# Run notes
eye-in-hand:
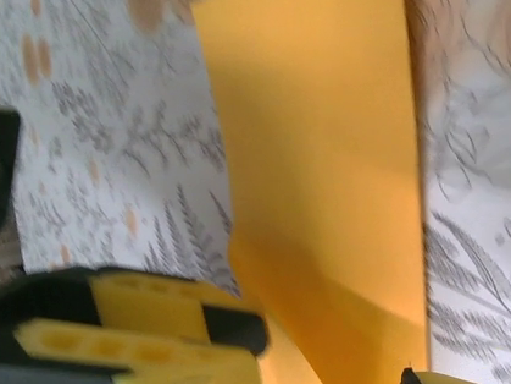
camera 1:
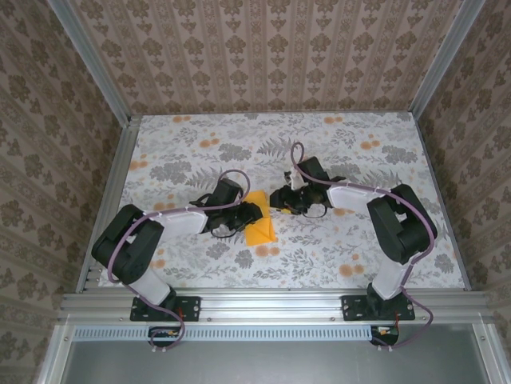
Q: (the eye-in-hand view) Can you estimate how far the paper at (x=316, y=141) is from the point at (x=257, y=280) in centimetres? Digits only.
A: 7
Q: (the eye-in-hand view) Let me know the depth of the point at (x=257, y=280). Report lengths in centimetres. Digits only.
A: 19
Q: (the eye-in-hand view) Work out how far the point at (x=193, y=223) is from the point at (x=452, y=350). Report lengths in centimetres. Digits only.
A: 14
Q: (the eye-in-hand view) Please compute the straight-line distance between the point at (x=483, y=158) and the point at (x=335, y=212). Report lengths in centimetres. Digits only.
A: 5
